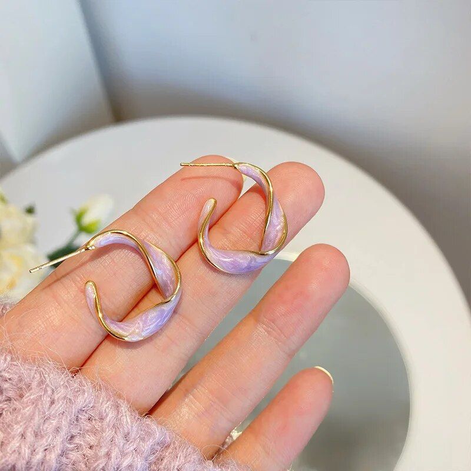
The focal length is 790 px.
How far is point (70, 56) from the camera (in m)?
0.24
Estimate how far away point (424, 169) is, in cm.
22.8
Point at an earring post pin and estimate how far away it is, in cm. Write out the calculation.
Pixel: (61, 258)
Endpoints: (29, 272), (92, 246)
Span in pixels = sqrt((92 - 29)^2 + (272 - 246)^2) = 68 px
Actual span ≈ 1.5 cm
Distance = focal length * actual span / span in pixels = 790 * 1.5 / 68 = 17.4 cm
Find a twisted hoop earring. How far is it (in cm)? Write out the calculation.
Pixel: (159, 276)
Endpoints: (92, 237), (165, 323)
Span in pixels = sqrt((165 - 92)^2 + (323 - 237)^2) = 113 px
Actual span ≈ 2.5 cm
Distance = focal length * actual span / span in pixels = 790 * 2.5 / 113 = 17.5 cm
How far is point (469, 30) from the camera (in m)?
0.19
